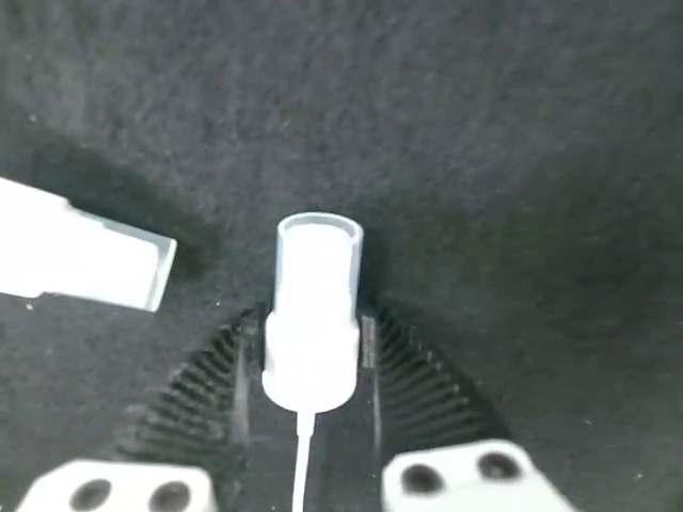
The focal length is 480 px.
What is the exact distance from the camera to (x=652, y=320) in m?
0.114

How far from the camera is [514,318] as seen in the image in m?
0.117

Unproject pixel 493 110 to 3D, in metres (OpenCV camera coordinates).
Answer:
(0.031, -0.027, 0.095)

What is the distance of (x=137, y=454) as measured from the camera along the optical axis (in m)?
0.083

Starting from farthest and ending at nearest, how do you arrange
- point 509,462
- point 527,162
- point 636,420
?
point 636,420, point 527,162, point 509,462

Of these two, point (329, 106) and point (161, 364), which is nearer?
point (329, 106)

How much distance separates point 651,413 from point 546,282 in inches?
2.01

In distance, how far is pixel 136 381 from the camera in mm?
135

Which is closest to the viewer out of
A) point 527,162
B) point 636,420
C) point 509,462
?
point 509,462

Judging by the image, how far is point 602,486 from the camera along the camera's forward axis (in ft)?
0.462

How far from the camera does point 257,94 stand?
9.7cm

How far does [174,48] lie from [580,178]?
0.085 meters

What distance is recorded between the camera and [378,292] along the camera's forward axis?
0.116m

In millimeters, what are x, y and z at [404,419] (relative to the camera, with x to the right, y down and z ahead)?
(13, 32, 92)

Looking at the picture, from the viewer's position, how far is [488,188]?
4.04 inches

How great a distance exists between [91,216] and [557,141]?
100 mm

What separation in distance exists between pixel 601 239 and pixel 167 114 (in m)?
0.096

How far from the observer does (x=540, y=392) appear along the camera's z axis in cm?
12.6

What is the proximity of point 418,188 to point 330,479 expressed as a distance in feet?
0.310

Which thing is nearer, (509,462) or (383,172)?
(509,462)

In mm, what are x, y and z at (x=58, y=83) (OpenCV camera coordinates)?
(-57, -34, 99)
